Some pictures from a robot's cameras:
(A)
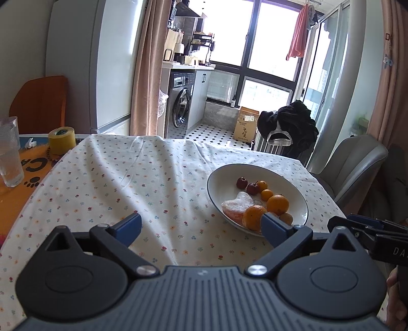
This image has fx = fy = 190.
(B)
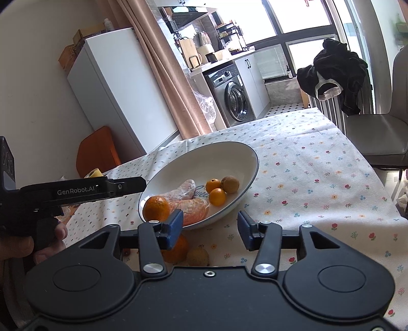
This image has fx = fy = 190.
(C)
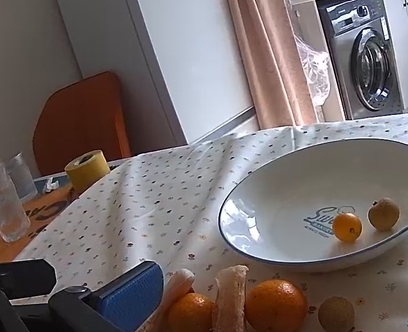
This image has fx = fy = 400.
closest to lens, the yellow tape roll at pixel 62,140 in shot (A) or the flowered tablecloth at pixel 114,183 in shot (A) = the flowered tablecloth
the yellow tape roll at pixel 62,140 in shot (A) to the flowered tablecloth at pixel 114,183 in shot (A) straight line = 9 inches
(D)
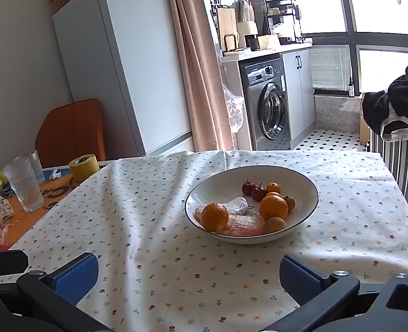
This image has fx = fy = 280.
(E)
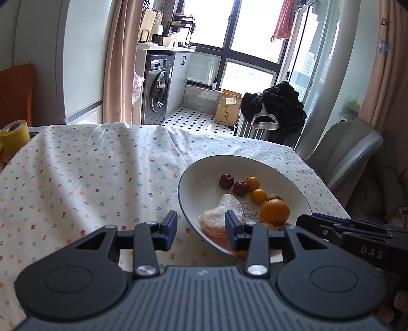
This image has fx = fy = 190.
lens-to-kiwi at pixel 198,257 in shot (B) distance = 8 inches
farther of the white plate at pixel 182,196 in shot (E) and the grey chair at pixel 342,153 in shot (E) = the grey chair
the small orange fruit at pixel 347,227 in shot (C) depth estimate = 12 inches
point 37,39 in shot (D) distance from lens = 49 inches
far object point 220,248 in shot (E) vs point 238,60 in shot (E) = point 238,60 in shot (E)
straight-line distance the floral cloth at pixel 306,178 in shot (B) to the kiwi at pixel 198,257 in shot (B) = 7 inches
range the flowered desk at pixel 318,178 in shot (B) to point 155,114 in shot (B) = 44 inches
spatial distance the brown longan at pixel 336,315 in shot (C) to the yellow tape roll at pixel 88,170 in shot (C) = 22 inches
